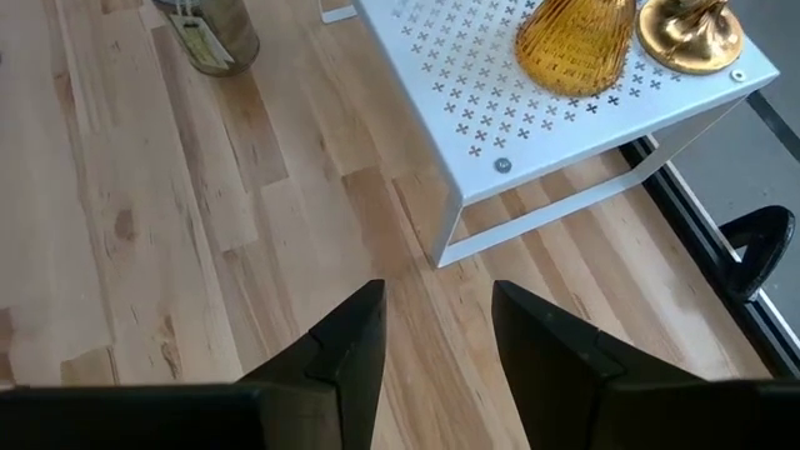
Compute the x-y correction (gripper frame, no approach) needed to point the gripper at the shortest gold candlestick. Use meters.
right: 0.165, then up: 0.083

